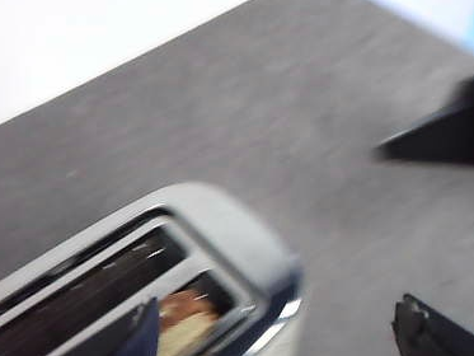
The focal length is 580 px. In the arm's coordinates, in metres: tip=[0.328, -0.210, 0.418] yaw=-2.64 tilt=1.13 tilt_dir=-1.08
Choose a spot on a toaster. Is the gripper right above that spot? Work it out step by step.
Toaster: at (231, 263)
Spot straight below the gripper: below the image
Error right in the image ≈ -0.029 m
Error up in the image ≈ 0.177 m
Image right, in the arm's axes = (cos(yaw), sin(yaw)) = (cos(-2.64), sin(-2.64)) = (-0.877, -0.481)
Image up, in the arm's axes = (-sin(yaw), cos(yaw)) = (0.481, -0.877)
Move = error right × image right + error up × image up = -0.029 × (-0.877, -0.481) + 0.177 × (0.481, -0.877) = (0.111, -0.141) m
Goal = tip + move = (0.328, -0.210) + (0.111, -0.141) = (0.439, -0.351) m
Distance to move = √(0.111² + (-0.141)²) = 0.179 m
Lined up (within 0.02 m)? 0.179 ≥ 0.02, so no
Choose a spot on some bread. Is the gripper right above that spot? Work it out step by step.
Bread: at (182, 326)
Spot straight below the gripper: below the image
Error right in the image ≈ -0.057 m
Error up in the image ≈ 0.126 m
Image right, in the arm's axes = (cos(yaw), sin(yaw)) = (cos(-2.64), sin(-2.64)) = (-0.877, -0.481)
Image up, in the arm's axes = (-sin(yaw), cos(yaw)) = (0.481, -0.877)
Move = error right × image right + error up × image up = -0.057 × (-0.877, -0.481) + 0.126 × (0.481, -0.877) = (0.111, -0.083) m
Goal = tip + move = (0.328, -0.210) + (0.111, -0.083) = (0.439, -0.293) m
Distance to move = √(0.111² + (-0.083)²) = 0.139 m
Lined up (within 0.02 m)? 0.139 ≥ 0.02, so no
